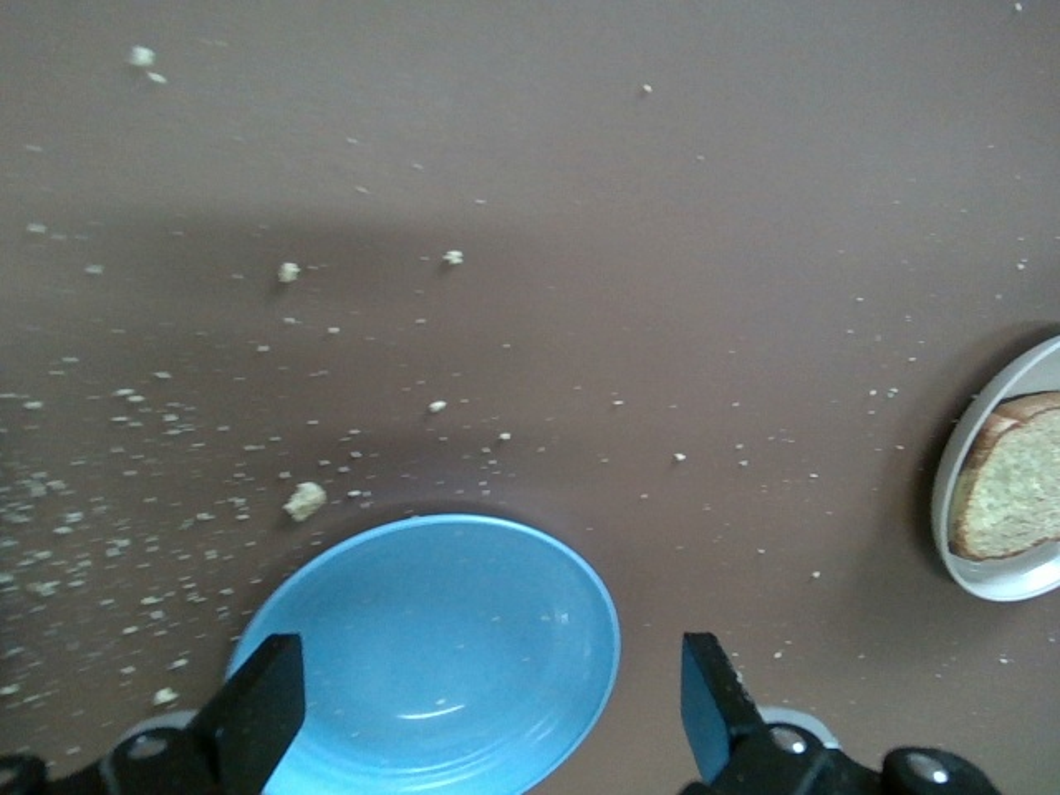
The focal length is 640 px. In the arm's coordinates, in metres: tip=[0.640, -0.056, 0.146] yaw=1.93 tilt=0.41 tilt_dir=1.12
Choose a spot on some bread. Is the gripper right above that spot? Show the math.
Bread: pixel (1011, 496)
Where the gripper would land: (418, 422)
Error right in the picture ≈ 0.366 m
Error up in the picture ≈ -0.094 m
Picture right, in the arm's axes = (cos(yaw), sin(yaw)) = (cos(1.93), sin(1.93)) = (-0.352, 0.936)
Picture up, in the arm's axes = (-sin(yaw), cos(yaw)) = (-0.936, -0.352)
Move = error right * picture right + error up * picture up = 0.366 * (-0.352, 0.936) + (-0.094) * (-0.936, -0.352) = (-0.041, 0.376) m
Goal = tip + move = (0.640, -0.056) + (-0.041, 0.376) = (0.599, 0.320) m
Length of the move = sqrt((-0.041)^2 + 0.376^2) = 0.378 m
Lined up (within 0.02 m)? 0.378 >= 0.02, so no
